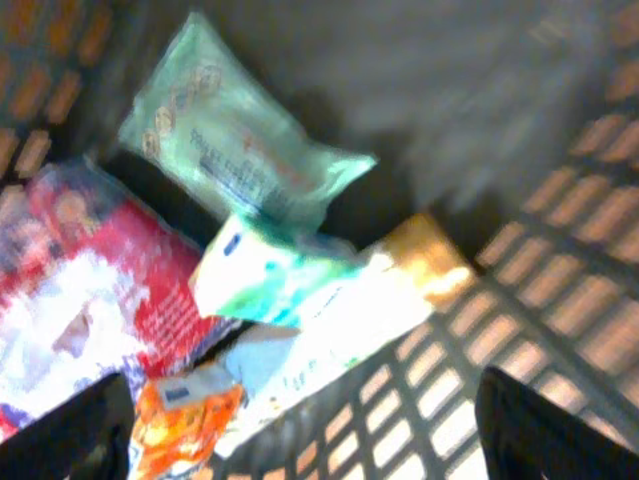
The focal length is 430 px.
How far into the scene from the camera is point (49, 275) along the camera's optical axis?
0.208 m

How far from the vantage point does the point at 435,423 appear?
0.672 ft

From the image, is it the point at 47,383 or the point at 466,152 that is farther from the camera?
the point at 466,152

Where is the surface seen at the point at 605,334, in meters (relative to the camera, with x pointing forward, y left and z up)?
(0.159, -0.104, -0.034)

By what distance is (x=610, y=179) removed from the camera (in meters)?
0.194

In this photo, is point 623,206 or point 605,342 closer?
point 605,342

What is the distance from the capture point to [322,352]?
0.784 feet

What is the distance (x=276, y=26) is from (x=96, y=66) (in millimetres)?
101

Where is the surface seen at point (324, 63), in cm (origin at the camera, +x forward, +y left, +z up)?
(23.7, -0.2, 9.7)

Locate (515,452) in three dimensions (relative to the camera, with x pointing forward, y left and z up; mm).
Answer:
(79, -36, -39)

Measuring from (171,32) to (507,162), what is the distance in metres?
0.201

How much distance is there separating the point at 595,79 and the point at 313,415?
9.96 inches

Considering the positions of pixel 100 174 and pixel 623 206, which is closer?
pixel 623 206

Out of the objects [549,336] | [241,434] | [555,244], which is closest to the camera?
[549,336]

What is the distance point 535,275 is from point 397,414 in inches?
3.93

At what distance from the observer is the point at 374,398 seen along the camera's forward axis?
252 millimetres

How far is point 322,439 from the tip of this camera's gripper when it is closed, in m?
0.203

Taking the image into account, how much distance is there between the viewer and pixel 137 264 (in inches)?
8.43

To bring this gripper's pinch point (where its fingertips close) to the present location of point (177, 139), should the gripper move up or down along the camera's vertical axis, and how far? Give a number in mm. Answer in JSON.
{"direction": "up", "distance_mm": 83}

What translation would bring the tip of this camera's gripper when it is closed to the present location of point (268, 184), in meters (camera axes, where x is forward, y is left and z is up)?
(0.122, 0.022, 0.062)

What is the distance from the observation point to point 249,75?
24.0cm

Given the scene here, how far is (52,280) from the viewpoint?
208 mm

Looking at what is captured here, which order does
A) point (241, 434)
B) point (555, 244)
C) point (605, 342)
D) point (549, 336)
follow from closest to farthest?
1. point (605, 342)
2. point (549, 336)
3. point (555, 244)
4. point (241, 434)

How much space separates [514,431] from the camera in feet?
0.257

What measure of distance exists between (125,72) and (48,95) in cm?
4.5

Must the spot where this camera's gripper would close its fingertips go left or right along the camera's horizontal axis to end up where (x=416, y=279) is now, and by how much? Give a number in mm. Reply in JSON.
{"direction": "right", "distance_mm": 53}

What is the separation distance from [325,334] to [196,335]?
0.069 metres
